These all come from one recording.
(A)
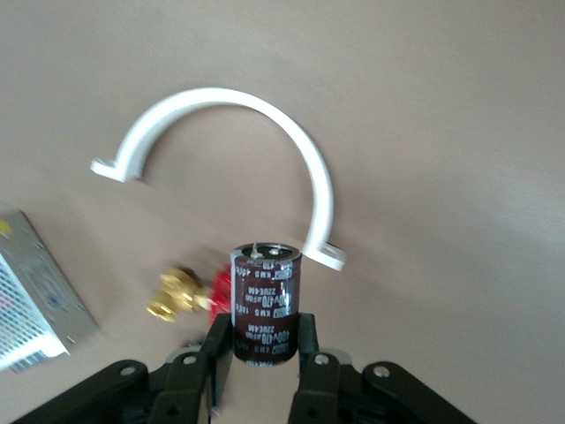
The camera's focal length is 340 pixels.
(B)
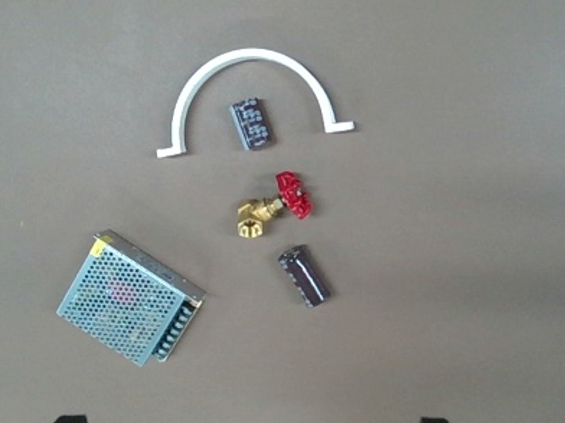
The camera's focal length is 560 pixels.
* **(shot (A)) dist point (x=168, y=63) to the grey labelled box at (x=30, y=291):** 21.6 centimetres.
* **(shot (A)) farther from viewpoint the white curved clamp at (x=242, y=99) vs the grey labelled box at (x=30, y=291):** The grey labelled box.
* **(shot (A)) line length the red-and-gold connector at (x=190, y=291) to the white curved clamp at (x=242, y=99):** 14.7 centimetres.
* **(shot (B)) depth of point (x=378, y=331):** 59.6 centimetres.
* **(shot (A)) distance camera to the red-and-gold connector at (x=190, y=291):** 26.2 centimetres.
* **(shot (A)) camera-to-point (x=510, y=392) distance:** 26.8 centimetres.
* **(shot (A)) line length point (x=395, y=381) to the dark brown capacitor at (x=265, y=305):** 5.6 centimetres.
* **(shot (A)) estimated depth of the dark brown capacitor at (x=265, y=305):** 13.9 centimetres.
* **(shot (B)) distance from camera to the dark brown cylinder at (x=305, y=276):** 57.0 centimetres.
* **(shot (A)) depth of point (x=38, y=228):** 30.3 centimetres.
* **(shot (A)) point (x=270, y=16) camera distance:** 23.4 centimetres.
